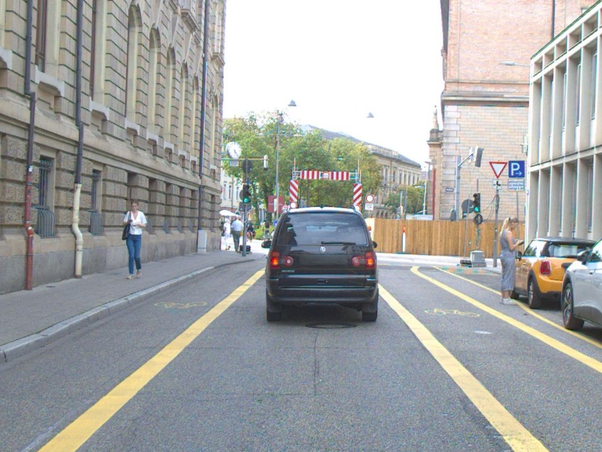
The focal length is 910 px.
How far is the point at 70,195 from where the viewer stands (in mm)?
20479

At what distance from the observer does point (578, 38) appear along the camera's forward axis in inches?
1326

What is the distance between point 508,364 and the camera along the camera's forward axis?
1058 centimetres

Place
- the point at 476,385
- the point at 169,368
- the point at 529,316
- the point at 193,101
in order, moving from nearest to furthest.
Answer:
the point at 476,385
the point at 169,368
the point at 529,316
the point at 193,101

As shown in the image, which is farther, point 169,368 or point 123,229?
point 123,229

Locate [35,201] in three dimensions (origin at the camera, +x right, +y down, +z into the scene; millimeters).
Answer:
(-5180, -466, 17895)

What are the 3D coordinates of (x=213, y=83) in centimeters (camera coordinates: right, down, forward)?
(-428, -667, 4480)

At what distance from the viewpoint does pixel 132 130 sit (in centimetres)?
2710

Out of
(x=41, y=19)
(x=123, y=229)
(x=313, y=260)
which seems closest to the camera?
(x=313, y=260)

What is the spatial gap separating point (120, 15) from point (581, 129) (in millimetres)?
16343

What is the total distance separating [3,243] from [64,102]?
490 centimetres

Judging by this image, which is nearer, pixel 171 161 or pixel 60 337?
pixel 60 337

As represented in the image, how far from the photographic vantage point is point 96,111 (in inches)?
899

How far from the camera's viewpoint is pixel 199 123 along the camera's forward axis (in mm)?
41651

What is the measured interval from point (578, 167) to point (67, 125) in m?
19.0

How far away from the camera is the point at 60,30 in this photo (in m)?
20.0

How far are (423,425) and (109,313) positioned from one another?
9.15 meters

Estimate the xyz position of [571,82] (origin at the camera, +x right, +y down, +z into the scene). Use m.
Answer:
(10.02, -5.06, 33.79)

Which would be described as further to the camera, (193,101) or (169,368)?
(193,101)

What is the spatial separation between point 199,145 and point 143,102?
44.2 ft

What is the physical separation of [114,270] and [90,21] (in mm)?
6423

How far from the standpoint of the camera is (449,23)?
2340 inches

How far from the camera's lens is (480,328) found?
1422 centimetres
